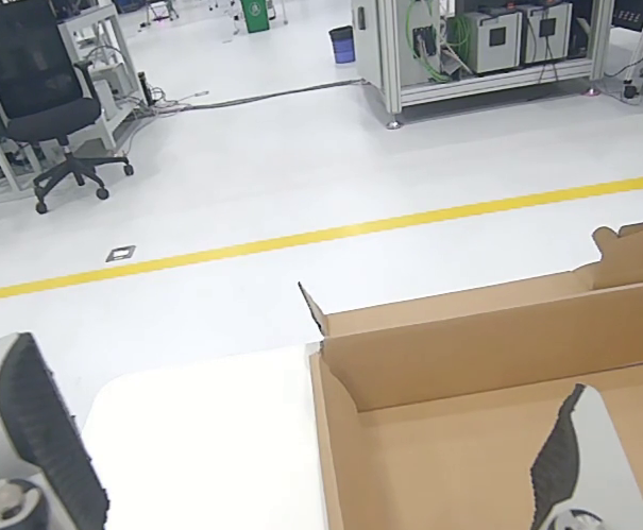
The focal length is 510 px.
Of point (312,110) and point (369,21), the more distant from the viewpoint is point (312,110).
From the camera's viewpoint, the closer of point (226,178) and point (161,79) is point (226,178).
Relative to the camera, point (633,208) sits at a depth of 7 feet.
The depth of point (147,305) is 6 feet.
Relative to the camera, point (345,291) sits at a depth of 6 feet.
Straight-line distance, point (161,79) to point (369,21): 8 feet.
